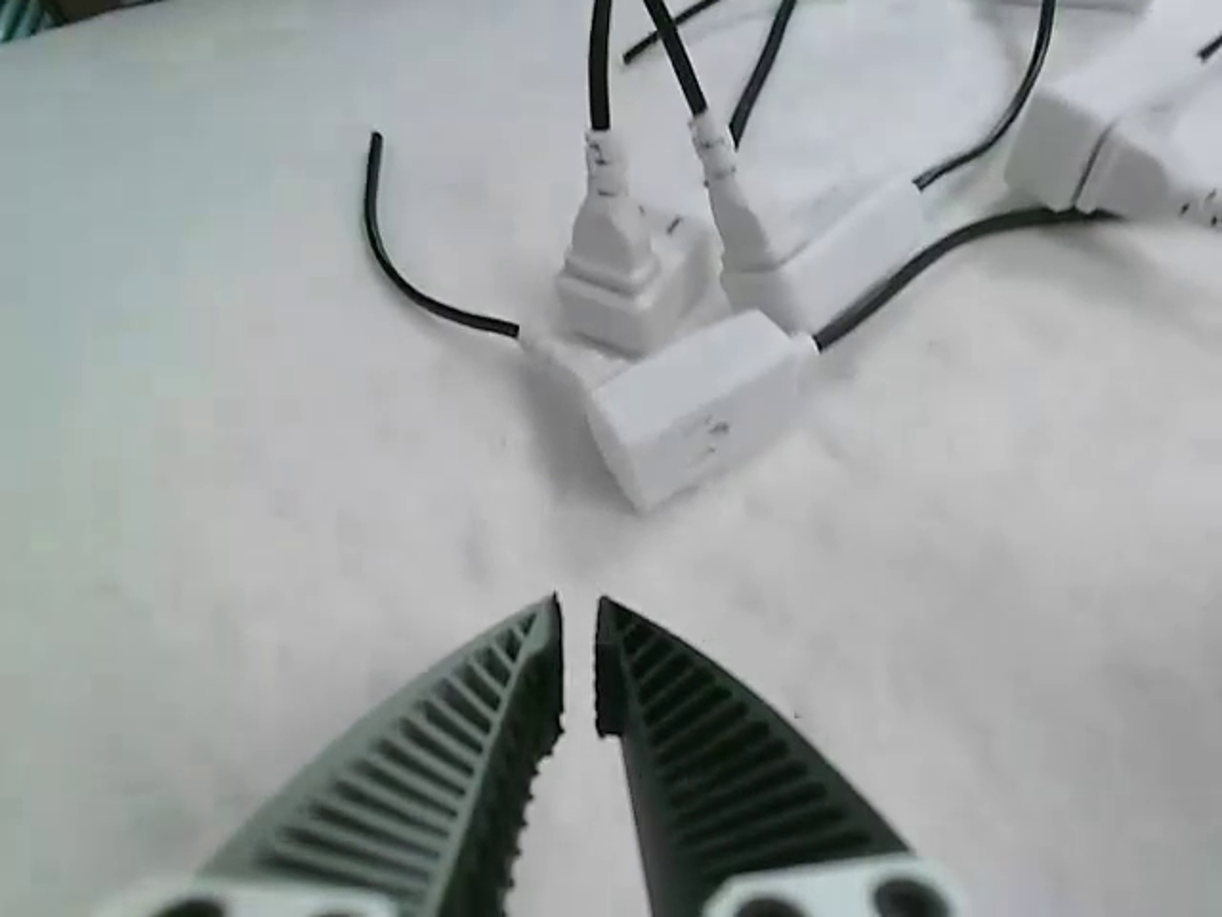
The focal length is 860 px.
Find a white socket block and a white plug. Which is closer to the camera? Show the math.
White socket block: at (715, 396), depth ≈ 21.1 cm
White plug: at (638, 266), depth ≈ 23.2 cm
Comparison: 21.1 < 23.2
Closer to the camera: white socket block
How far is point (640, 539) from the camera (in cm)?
21.3
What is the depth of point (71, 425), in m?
0.281
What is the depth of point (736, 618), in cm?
19.8
